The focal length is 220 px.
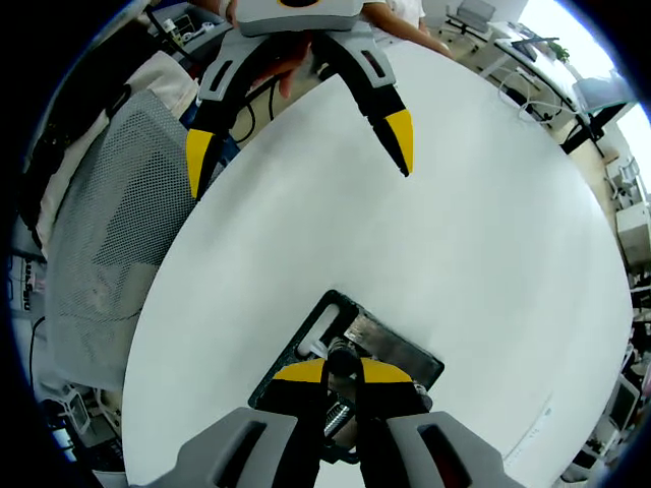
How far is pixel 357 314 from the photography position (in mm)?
148

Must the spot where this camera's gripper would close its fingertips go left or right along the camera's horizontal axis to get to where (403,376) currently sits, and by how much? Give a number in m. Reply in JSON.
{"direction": "right", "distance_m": 0.026}

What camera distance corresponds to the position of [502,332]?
17.9cm

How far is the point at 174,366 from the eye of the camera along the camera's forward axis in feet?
0.591

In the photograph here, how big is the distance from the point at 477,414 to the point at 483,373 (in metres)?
0.057

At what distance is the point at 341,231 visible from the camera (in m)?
0.201

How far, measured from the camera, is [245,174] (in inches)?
8.43

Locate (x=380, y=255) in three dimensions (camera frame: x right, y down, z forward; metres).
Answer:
(0.041, -0.002, 0.196)

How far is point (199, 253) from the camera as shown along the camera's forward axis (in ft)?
0.660

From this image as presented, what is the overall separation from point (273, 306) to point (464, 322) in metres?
0.189

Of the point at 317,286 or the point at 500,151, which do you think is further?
the point at 500,151

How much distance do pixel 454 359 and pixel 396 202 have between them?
6.71 inches

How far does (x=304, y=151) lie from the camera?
0.710 feet

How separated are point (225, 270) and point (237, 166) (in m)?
0.122

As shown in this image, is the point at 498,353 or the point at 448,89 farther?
the point at 448,89

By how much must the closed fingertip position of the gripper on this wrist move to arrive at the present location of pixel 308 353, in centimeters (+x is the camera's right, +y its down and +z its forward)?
(-2.9, 2.4, 5.6)

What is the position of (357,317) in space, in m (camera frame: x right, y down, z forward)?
(0.015, 0.041, 0.146)

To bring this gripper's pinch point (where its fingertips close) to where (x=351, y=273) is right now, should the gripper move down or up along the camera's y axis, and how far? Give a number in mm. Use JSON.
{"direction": "up", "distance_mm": 48}

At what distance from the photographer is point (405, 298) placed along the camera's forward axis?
0.622ft

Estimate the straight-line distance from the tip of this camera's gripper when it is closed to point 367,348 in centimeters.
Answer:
2.3

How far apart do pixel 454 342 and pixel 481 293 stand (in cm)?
5.9

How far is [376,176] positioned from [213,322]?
228 millimetres

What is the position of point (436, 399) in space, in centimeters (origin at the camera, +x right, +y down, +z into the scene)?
(10.3, 14.5, 17.0)

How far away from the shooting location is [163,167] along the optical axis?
0.578ft

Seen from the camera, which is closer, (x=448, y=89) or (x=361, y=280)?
(x=361, y=280)
